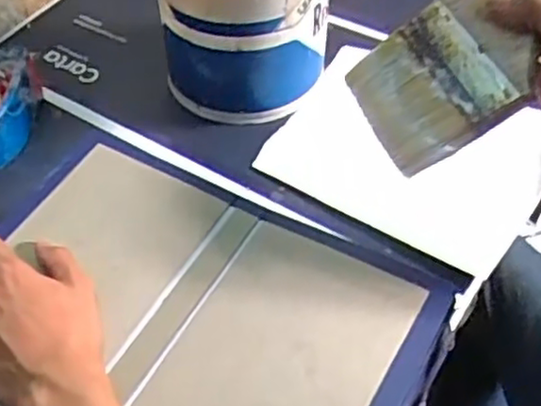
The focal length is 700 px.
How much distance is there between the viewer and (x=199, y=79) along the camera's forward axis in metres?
0.719

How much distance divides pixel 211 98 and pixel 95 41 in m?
0.205

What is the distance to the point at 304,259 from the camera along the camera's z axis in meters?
0.507

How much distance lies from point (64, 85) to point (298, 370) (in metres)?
0.483

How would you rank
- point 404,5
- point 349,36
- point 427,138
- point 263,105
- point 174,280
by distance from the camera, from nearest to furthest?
1. point 427,138
2. point 174,280
3. point 263,105
4. point 349,36
5. point 404,5

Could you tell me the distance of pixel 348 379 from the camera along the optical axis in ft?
1.438

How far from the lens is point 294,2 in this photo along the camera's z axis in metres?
0.650

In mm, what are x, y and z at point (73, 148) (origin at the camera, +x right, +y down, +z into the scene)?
(-207, -57, 716)

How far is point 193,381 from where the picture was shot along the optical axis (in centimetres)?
44.0

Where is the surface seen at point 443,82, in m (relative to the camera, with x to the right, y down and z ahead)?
(0.106, -0.075, 0.450)

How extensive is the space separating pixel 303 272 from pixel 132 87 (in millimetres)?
362

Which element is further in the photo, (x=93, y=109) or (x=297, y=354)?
(x=93, y=109)

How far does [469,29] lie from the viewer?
1.504 ft

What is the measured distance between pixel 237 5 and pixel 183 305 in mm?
293

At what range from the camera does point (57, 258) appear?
473 mm

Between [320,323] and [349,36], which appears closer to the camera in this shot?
[320,323]

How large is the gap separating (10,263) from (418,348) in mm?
267

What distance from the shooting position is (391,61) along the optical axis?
1.551 ft

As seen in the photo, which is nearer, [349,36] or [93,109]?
[93,109]

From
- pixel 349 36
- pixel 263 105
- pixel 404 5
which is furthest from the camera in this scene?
pixel 404 5

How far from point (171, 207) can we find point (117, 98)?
280 mm

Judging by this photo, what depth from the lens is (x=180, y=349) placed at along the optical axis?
0.453 m

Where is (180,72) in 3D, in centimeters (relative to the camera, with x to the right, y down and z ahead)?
(-9.3, -13.4, 71.4)
